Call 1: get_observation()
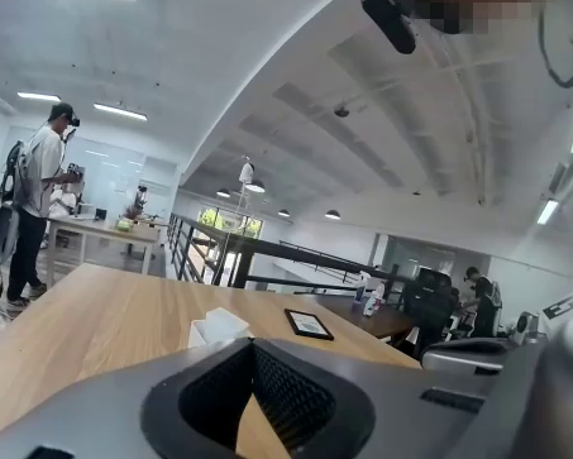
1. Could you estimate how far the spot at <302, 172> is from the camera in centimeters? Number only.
595
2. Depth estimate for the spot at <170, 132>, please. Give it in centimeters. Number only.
414
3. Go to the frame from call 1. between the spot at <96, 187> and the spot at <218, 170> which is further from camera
spot at <218, 170>
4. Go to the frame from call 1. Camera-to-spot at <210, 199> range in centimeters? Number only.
579
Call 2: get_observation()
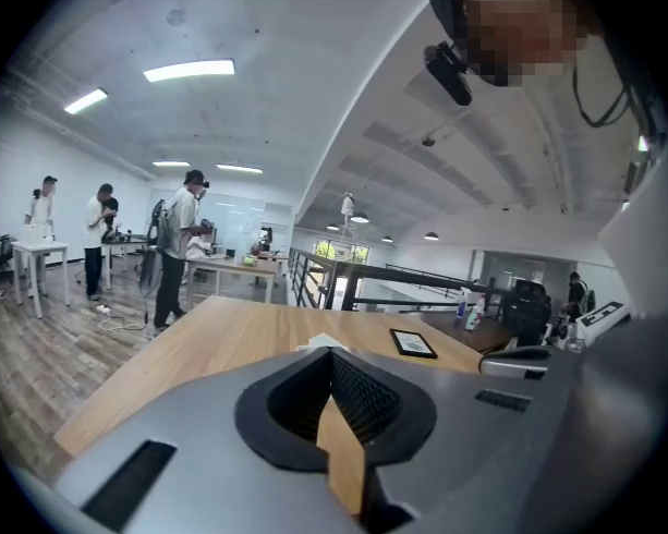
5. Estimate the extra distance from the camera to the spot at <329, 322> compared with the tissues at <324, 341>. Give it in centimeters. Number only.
35
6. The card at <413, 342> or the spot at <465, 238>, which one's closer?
card at <413, 342>
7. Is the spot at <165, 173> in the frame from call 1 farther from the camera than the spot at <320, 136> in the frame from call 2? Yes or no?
Yes.
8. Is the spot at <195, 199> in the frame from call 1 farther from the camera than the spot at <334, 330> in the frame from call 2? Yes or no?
Yes.
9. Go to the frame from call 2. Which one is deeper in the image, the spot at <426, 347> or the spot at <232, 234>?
spot at <232, 234>
